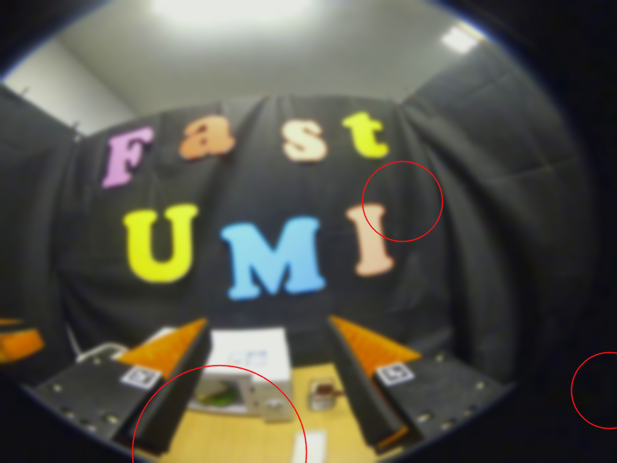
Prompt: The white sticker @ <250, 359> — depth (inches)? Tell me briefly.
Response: About 15.5 inches.

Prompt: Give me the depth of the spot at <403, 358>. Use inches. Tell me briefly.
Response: It's 3.6 inches away.

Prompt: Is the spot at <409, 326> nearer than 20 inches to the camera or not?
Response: No

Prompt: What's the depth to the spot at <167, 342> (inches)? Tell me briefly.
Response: Maybe 3.6 inches.

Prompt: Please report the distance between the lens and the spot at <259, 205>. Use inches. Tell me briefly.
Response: That's 28.6 inches.

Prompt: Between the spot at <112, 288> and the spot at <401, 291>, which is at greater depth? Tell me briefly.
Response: I'd go with the spot at <401, 291>.

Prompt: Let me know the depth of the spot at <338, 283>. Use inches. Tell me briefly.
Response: Looks like 30.2 inches.

